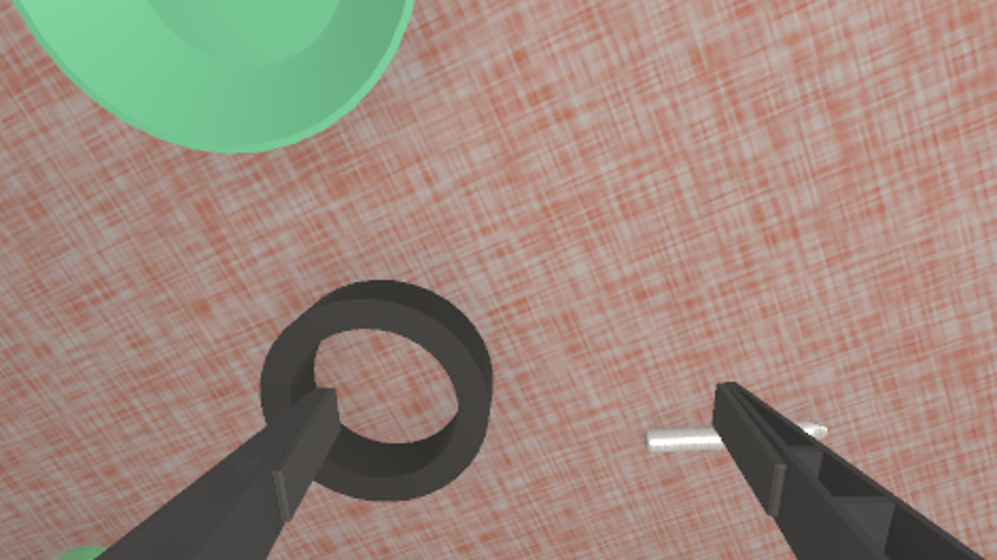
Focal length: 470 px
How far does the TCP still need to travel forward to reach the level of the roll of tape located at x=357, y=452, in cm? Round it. Approx. 10 cm.
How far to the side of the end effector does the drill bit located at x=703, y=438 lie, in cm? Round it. My estimate is 9 cm right.
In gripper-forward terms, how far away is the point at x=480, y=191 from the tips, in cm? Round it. Approximately 11 cm.
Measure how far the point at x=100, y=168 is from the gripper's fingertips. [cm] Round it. The point at x=100, y=168 is 23 cm away.
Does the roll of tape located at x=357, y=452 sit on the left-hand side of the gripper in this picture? Yep
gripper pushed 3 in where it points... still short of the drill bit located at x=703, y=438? Yep
